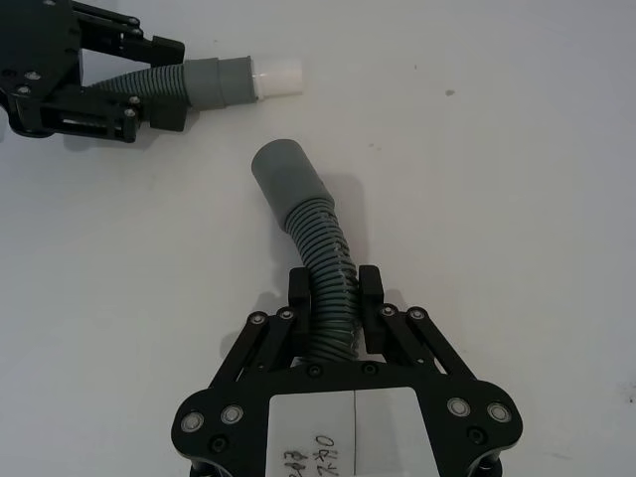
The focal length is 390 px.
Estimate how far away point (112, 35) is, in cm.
19.0
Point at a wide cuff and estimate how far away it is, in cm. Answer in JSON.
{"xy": [284, 174], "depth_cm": 17.9}
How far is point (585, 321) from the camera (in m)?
0.155
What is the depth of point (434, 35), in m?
0.226
